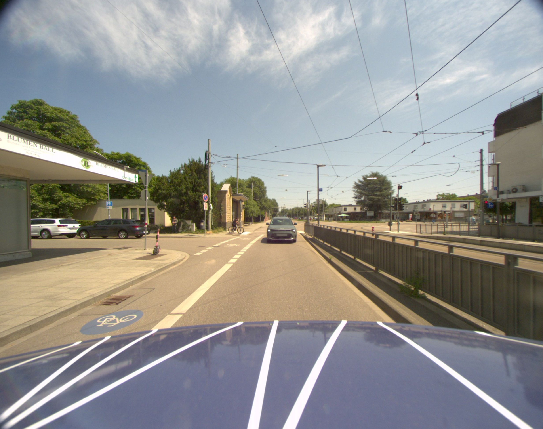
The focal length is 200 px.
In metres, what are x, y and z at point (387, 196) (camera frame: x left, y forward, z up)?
(-41.68, 71.11, 6.22)

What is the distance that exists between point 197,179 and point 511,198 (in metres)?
31.2

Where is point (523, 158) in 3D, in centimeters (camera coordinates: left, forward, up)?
(-2393, 1865, 526)

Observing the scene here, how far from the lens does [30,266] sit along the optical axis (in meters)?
6.52

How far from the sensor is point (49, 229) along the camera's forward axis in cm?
1416

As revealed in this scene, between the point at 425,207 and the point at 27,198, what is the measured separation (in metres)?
85.7

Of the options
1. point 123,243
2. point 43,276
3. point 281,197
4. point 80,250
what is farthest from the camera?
point 281,197

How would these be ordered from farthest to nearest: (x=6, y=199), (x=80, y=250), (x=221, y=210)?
(x=221, y=210)
(x=80, y=250)
(x=6, y=199)

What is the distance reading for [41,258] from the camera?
771 cm

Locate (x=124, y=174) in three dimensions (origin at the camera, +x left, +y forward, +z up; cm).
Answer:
(613, 863, 164)

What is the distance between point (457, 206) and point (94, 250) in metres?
88.4

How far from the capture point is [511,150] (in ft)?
64.5

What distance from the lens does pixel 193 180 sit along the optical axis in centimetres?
1887

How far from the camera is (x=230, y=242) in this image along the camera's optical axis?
1346 centimetres

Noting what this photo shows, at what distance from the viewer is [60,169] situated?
6574 mm

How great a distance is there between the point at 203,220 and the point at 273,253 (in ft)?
39.7

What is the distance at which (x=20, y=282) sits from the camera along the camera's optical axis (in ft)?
16.9

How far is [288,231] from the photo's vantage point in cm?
1238

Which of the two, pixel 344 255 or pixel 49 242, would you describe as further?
pixel 49 242

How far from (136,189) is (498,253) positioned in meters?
39.2

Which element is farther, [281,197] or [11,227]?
[281,197]

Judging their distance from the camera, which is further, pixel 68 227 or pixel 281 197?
pixel 281 197

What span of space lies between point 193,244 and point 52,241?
9.97 meters
